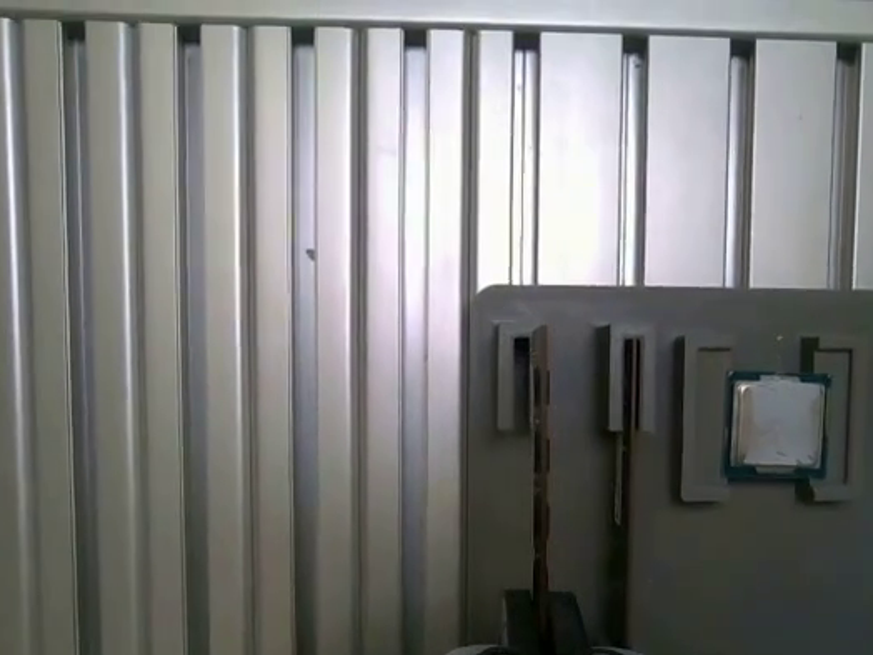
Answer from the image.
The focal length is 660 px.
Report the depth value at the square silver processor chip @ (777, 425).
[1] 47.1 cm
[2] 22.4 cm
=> 2
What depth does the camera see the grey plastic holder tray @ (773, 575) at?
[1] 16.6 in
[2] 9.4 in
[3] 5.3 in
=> 2
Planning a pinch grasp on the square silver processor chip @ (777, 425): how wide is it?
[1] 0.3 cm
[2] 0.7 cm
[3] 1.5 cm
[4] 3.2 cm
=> 4
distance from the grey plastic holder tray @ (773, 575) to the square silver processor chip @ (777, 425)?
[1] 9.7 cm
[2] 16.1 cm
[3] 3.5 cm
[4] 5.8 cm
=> 4
